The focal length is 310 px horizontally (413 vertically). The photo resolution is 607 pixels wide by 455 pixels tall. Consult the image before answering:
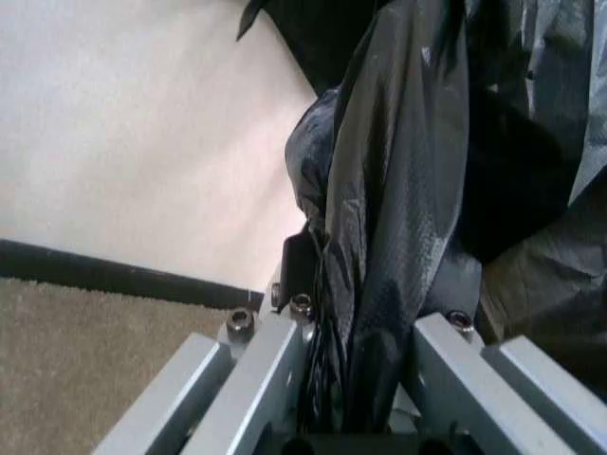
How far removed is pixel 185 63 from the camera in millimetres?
307

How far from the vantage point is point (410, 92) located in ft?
0.296

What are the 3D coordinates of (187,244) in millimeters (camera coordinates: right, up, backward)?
(-180, -18, -483)

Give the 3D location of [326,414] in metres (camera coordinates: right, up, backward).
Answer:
(0.007, -0.041, -0.089)

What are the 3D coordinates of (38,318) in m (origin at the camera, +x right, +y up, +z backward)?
(-0.346, -0.088, -0.399)

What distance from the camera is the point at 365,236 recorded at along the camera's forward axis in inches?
3.57

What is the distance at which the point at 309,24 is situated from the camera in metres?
0.307

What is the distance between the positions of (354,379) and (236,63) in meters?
0.302

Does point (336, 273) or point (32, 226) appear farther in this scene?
point (32, 226)

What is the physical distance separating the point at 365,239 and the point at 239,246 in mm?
464

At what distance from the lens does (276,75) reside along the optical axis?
1.151 feet

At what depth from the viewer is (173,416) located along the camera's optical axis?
6.4cm

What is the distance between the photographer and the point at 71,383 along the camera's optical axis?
0.396 metres

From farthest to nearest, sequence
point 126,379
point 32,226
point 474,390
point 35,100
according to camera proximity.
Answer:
point 126,379 → point 32,226 → point 35,100 → point 474,390

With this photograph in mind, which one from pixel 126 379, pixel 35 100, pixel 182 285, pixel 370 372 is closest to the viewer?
pixel 370 372

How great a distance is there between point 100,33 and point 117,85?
0.040m

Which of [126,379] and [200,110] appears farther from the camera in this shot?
[126,379]

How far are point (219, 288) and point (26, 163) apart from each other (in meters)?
0.337

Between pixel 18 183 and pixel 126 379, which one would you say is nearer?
pixel 18 183

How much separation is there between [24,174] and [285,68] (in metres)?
0.291

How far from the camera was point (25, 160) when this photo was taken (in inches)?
12.22

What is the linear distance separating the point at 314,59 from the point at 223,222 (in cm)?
23.8

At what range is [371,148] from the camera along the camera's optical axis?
3.65 inches
